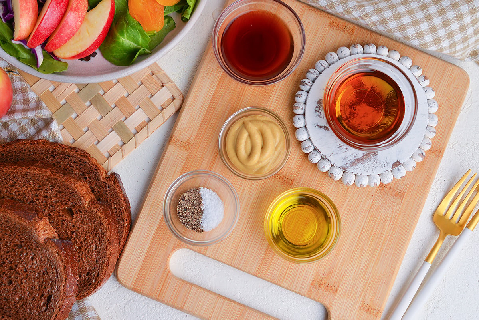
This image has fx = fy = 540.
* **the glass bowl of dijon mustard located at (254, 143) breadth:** 6.3 cm.
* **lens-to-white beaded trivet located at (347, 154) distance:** 47.2 cm.
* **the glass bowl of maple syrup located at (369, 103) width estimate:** 8.2 cm.
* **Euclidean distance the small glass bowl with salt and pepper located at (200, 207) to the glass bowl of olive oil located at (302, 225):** 9.4 cm.
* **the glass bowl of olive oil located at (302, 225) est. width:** 6.8 cm.
